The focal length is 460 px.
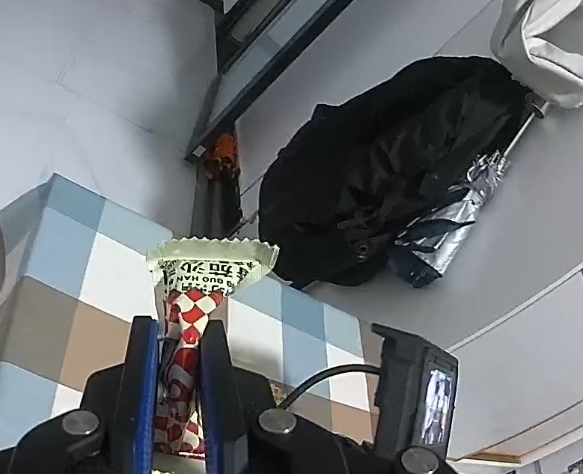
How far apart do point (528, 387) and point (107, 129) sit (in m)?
1.13

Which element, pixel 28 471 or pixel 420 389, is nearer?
pixel 28 471

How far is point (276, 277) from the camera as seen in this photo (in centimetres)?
76.4

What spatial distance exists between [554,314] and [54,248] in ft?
2.08

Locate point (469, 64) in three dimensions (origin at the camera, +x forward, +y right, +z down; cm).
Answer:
(61.5, 27.6, -24.4)

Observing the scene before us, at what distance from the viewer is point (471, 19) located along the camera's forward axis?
76.2cm

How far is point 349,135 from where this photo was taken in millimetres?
683

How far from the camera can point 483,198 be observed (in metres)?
0.61

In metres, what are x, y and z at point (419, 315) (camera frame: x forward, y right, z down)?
(0.648, 0.189, 0.112)

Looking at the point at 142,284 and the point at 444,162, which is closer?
the point at 142,284

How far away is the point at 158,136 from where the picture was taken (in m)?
1.19

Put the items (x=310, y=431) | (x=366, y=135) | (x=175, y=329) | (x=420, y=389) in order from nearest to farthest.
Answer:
(x=310, y=431) < (x=175, y=329) < (x=420, y=389) < (x=366, y=135)

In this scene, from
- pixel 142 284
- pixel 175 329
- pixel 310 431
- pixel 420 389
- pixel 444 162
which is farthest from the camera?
pixel 444 162

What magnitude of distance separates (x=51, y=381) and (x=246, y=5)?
6.843 ft

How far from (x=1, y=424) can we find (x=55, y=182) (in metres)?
0.18

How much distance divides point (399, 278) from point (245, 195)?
53.5cm

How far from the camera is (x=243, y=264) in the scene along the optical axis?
12.7 cm

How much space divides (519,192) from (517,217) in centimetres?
3.7

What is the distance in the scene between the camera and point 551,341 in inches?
25.96

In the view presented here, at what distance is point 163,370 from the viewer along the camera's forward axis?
4.10 inches

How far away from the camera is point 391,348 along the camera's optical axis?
0.23 metres

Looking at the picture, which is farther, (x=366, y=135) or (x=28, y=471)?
(x=366, y=135)

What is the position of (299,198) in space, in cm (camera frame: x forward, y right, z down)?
(69.0, 1.3, -5.7)
